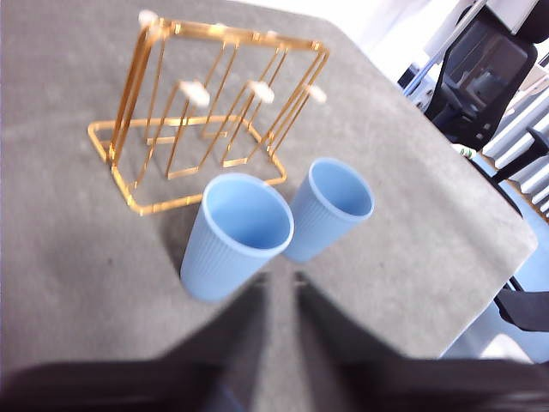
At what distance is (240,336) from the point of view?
8.8cm

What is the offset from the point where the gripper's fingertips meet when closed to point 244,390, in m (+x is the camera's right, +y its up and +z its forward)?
(-0.009, -0.019, -0.035)

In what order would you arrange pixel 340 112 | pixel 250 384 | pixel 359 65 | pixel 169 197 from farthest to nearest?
pixel 359 65
pixel 340 112
pixel 169 197
pixel 250 384

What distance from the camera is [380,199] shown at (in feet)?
2.125

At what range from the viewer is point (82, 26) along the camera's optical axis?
557 mm

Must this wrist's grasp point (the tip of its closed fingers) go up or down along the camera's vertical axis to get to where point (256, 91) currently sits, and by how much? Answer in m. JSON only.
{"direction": "up", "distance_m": 0.144}

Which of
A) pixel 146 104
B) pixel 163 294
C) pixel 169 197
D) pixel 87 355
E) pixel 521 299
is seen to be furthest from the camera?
pixel 521 299

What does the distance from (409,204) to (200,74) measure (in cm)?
41.5

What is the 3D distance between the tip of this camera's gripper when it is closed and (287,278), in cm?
32.0

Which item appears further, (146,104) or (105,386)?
(146,104)

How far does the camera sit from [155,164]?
18.15 inches

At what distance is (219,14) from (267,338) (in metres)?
0.668

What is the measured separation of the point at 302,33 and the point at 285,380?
0.818 metres

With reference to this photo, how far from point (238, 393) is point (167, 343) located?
0.906 feet

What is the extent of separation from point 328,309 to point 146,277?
302mm

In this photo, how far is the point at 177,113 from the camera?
539mm

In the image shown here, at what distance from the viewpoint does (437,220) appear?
695 millimetres

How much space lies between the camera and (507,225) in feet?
2.692

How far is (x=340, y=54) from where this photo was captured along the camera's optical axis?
97.8 cm

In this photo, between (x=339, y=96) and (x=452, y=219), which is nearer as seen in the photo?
(x=452, y=219)

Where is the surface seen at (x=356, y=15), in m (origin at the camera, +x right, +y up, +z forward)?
(0.221, 0.558, 1.146)

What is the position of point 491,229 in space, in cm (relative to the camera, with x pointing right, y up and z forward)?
(41.4, -4.6, 77.3)

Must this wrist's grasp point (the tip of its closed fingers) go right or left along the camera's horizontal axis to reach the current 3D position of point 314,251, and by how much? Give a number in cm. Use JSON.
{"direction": "right", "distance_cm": 3.9}

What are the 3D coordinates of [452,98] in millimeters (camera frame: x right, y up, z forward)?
(669, 423, 1527)

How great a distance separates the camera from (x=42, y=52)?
48.5 cm

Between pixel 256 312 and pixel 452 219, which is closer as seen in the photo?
pixel 256 312

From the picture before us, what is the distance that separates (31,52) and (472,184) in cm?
83.4
